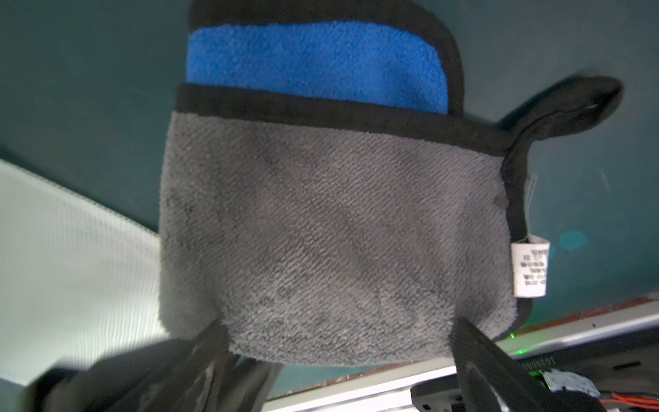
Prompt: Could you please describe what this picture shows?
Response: A folded grey and blue cloth with black edging, a hanging loop and a small white label lies on a dark greenish surface, with dark gripper fingers at the bottom edge and some wires in the lower right corner.

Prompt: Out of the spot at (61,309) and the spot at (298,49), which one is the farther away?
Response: The spot at (61,309)

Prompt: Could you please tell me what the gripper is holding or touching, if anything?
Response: The gripper's fingers appear to be at the lower edge of the folded grey cloth, though it isn't clear whether they have a firm hold on it.

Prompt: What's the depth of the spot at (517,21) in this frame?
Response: 9.3 cm

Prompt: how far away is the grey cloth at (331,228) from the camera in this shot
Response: 9.7 cm

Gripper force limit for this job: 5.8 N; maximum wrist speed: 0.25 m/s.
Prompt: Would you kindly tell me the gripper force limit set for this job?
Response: The gripper force limit for this job is 5.8 N.

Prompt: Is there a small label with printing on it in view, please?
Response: Yes, there is a small white label with printing on it.

